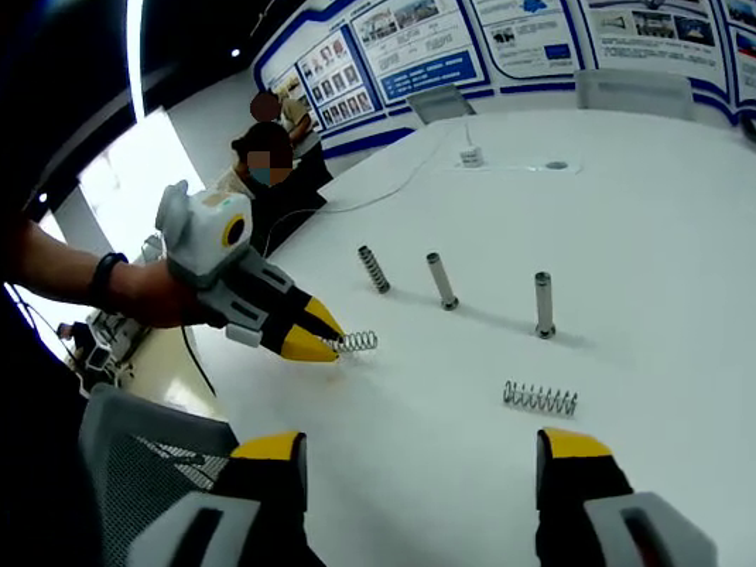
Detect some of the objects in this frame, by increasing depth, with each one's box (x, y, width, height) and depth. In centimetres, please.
- metal pin: [534, 271, 21, 67], 21.6 cm
- metal pin: [427, 252, 32, 59], 27.6 cm
- white power adapter: [459, 122, 24, 46], 51.6 cm
- gray mesh chair: [407, 85, 68, 39], 141.4 cm
- wall display board: [297, 28, 80, 101], 257.9 cm
- wall display board: [270, 66, 54, 65], 291.1 cm

